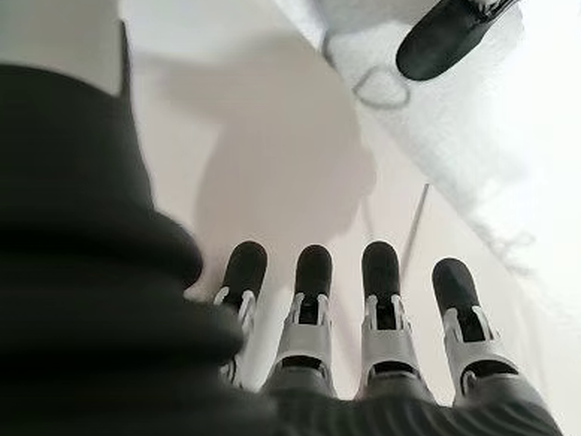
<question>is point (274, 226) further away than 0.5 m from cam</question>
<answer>nope</answer>
